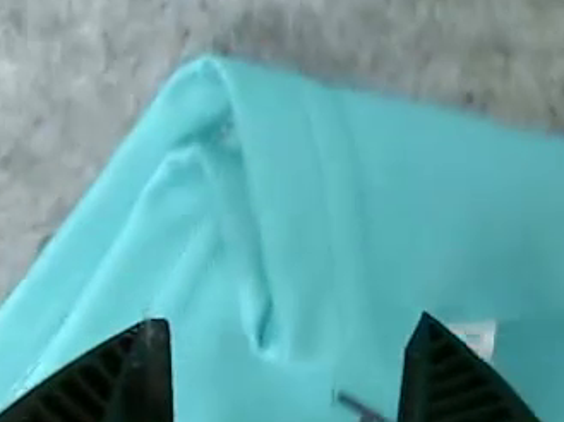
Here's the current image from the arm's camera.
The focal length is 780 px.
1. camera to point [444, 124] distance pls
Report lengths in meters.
roughly 0.151 m
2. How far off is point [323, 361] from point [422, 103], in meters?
roughly 0.053 m
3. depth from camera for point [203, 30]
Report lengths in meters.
roughly 0.140 m
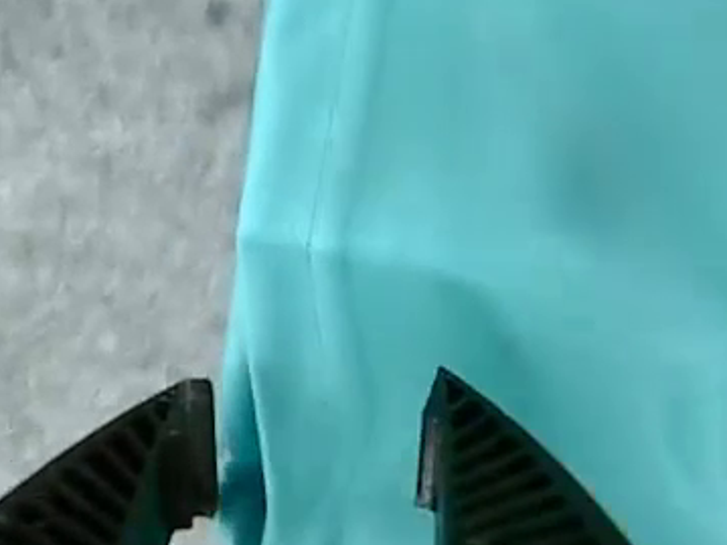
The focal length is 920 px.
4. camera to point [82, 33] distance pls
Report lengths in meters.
roughly 0.144 m
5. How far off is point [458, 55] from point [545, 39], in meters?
roughly 0.014 m
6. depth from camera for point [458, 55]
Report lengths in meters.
roughly 0.154 m
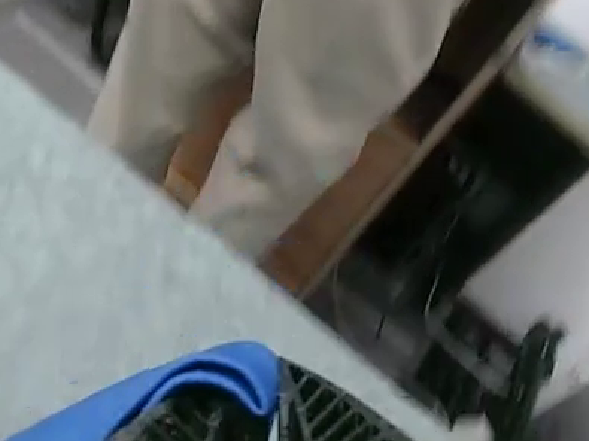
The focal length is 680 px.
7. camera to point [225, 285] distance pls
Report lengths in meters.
roughly 0.533 m
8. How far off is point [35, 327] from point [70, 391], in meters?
roughly 0.053 m
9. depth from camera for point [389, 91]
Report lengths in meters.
roughly 0.757 m
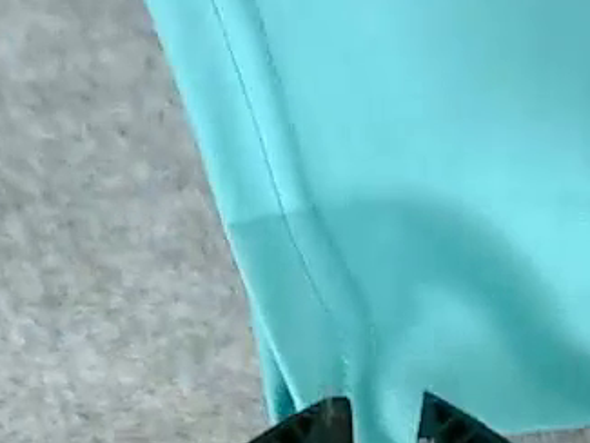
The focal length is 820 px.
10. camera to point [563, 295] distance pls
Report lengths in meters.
roughly 0.178 m
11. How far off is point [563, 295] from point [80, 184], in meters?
roughly 0.111 m
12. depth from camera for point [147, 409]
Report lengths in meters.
roughly 0.214 m
